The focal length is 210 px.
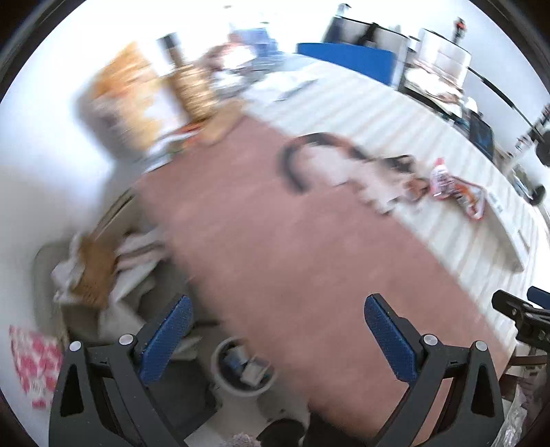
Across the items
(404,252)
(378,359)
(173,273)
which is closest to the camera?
(378,359)

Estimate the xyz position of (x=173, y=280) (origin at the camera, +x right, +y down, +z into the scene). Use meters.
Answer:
(-0.335, 0.154, 0.611)

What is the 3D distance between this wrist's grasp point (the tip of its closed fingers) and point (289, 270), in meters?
0.169

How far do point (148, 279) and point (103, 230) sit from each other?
27.1cm

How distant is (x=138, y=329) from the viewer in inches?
18.60

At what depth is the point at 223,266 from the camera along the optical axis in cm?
31.0

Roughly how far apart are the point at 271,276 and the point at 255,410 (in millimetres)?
927

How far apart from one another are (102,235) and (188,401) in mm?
758

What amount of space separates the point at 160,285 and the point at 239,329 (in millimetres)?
474

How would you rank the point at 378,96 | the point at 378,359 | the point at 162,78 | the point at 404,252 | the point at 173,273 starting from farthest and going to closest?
the point at 173,273, the point at 378,96, the point at 162,78, the point at 404,252, the point at 378,359

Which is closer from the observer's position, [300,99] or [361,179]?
[361,179]

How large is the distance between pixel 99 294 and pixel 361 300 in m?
0.670

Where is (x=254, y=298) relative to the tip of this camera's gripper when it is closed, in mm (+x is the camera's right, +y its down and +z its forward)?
(-31, 59, 158)

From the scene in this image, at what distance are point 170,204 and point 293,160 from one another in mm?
246

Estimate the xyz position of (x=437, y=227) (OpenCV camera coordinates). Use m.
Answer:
(0.277, -0.009, 0.287)

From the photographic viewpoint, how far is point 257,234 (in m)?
0.323

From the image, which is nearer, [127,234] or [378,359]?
[378,359]

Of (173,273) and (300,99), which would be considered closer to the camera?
(300,99)

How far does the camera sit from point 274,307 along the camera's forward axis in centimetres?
28.1

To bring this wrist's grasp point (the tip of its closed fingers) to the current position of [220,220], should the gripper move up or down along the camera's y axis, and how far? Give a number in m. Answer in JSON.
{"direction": "up", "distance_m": 0.055}

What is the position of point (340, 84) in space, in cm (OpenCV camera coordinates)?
(17.6, -40.9, 45.5)

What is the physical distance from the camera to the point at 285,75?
0.471 meters

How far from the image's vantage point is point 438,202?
0.303 m

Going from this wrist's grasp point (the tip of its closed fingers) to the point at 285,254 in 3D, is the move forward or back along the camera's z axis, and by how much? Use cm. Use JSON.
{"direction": "forward", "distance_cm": 17.6}

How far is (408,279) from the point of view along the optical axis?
26.7 cm

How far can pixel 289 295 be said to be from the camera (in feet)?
0.932

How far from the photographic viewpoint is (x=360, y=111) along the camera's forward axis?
15.87 inches
